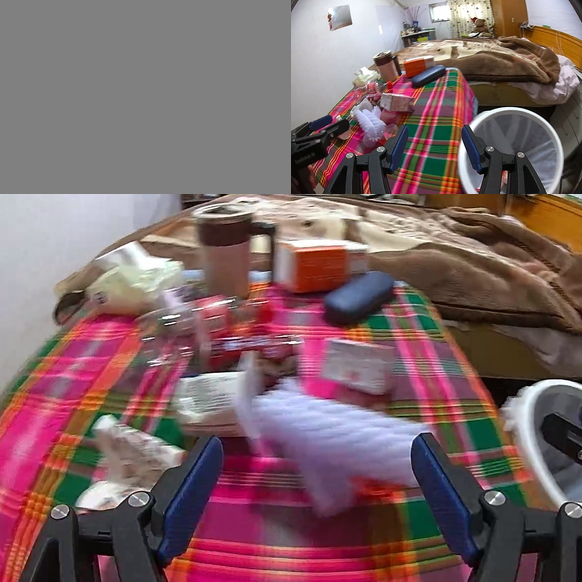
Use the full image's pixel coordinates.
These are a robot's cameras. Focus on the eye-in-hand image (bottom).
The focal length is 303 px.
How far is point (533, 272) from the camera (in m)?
0.896
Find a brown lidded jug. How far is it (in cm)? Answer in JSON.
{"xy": [225, 253], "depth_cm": 36.7}
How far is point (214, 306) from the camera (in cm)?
29.5
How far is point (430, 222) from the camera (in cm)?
145.9
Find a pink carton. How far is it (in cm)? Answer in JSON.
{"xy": [356, 365], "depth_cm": 22.7}
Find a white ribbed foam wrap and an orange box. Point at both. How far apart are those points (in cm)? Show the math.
White ribbed foam wrap: pixel (337, 434), depth ≈ 16.9 cm
Orange box: pixel (317, 265), depth ≈ 42.0 cm
Difference across the image ≈ 17.5 cm
Depth difference = 42.0 - 16.9 = 25.1 cm
Total distance = √(difference across the image² + depth difference²) = √(17.5² + 25.1²) = 30.6 cm
